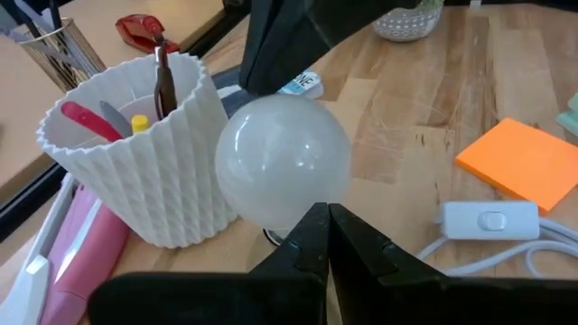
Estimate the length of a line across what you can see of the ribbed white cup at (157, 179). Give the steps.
Actual size ~ 15.6 cm
Endpoints: (106, 71), (188, 246)
Apparent size = sqrt((188 - 106)**2 + (246 - 71)**2) = 193 px
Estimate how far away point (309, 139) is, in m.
0.11
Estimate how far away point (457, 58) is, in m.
0.36
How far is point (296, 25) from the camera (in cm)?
10.5
